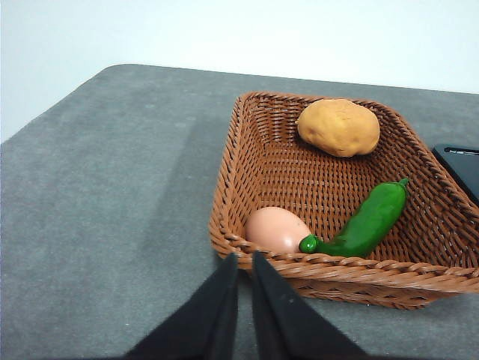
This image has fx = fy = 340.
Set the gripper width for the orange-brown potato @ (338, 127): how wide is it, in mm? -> 91 mm
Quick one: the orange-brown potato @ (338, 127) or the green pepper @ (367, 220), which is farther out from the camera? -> The orange-brown potato
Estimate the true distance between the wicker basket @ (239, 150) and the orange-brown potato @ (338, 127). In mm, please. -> 128 mm
